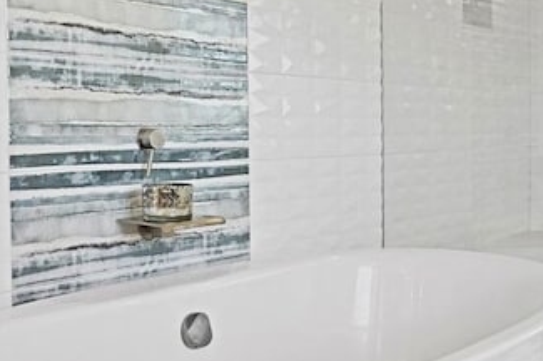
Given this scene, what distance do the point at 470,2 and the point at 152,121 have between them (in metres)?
1.42

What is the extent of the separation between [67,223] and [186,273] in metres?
0.42

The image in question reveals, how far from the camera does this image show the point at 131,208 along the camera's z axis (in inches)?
81.5

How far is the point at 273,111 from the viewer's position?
2495mm

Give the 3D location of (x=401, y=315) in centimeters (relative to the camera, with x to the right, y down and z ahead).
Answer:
(38, 39, 240)

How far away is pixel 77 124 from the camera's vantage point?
1925 millimetres

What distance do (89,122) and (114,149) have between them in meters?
0.10

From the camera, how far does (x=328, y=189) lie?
2715 mm

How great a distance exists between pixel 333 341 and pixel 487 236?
87 cm

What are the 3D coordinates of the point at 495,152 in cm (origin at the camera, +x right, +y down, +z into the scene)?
(80, -10, 298)

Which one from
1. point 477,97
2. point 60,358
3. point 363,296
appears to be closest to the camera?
point 60,358

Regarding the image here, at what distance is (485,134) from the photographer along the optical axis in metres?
2.98

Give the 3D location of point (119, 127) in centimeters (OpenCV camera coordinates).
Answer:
(-38, -13, 203)

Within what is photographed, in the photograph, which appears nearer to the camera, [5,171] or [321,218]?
[5,171]

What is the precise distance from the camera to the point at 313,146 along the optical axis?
2.64m

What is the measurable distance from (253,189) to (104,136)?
22.7 inches

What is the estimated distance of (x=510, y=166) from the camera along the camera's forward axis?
9.71 ft

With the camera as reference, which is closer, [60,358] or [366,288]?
[60,358]

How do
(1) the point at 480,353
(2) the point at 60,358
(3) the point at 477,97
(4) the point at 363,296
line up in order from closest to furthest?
1. (1) the point at 480,353
2. (2) the point at 60,358
3. (4) the point at 363,296
4. (3) the point at 477,97

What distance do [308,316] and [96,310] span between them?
725mm

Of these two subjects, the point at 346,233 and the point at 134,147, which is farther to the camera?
the point at 346,233

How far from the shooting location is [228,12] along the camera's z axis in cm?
233

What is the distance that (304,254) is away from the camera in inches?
103
